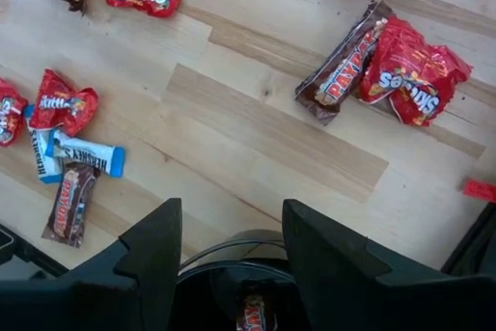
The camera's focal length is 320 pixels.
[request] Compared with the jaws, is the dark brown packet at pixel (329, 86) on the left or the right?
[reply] right
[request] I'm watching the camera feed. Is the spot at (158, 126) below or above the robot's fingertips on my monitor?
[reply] above
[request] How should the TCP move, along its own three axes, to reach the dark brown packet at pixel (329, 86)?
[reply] right by 8.8 centimeters; up by 2.3 centimeters; forward by 17.0 centimeters
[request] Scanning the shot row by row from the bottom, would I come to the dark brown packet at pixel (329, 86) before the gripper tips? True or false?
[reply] false
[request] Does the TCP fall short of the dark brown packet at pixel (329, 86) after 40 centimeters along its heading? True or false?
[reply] false
